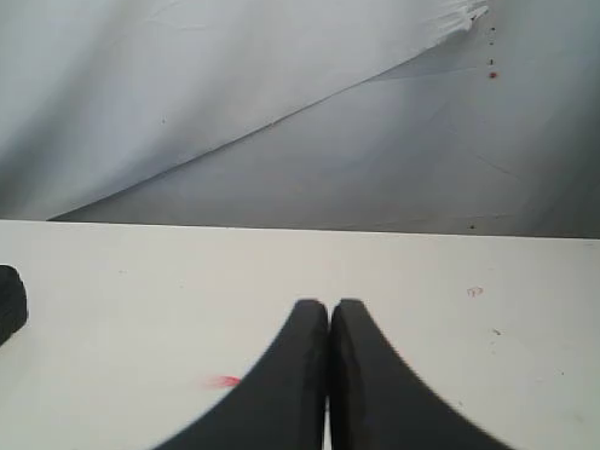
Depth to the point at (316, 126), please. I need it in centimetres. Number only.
94.5

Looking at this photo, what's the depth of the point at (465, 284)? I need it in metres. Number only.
0.596

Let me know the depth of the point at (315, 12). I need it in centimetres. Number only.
85.7

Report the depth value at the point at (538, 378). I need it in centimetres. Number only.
46.0

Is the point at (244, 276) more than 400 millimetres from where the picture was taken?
yes

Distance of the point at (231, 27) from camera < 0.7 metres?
no

